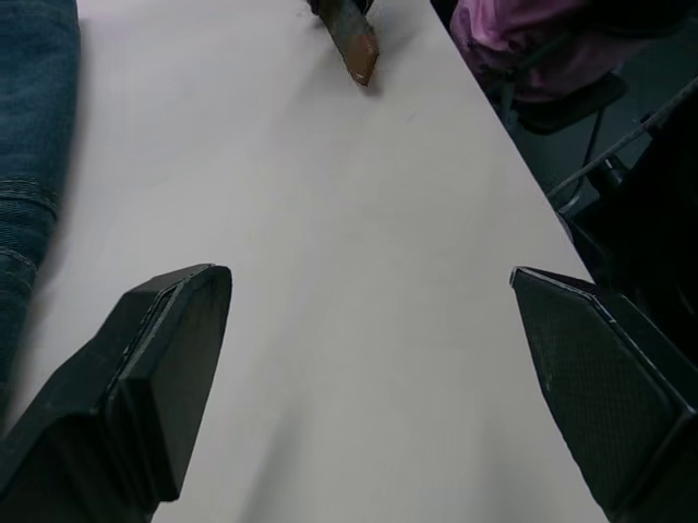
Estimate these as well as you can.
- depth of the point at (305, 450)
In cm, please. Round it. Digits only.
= 16
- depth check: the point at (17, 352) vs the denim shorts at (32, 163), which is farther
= denim shorts at (32, 163)
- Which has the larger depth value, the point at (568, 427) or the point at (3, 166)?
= point at (3, 166)
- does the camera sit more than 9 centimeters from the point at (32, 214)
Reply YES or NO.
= YES.
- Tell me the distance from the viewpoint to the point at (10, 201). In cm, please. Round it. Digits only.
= 21
